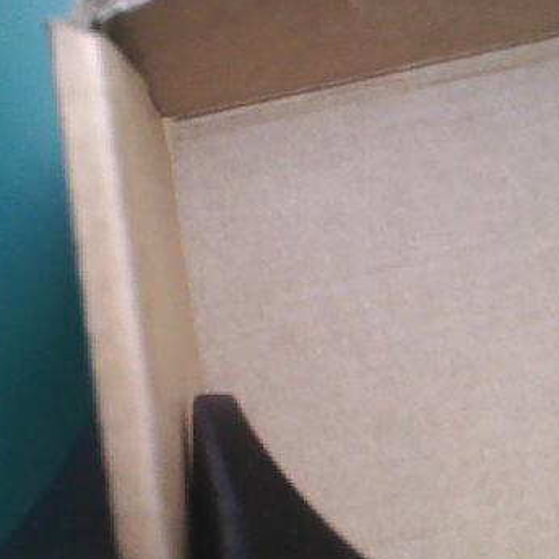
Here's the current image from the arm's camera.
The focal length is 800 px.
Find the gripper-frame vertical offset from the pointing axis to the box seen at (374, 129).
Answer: up by 3.8 centimeters
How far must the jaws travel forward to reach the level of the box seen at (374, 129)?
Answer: 5.0 centimeters
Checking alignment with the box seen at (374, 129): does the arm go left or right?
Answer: right
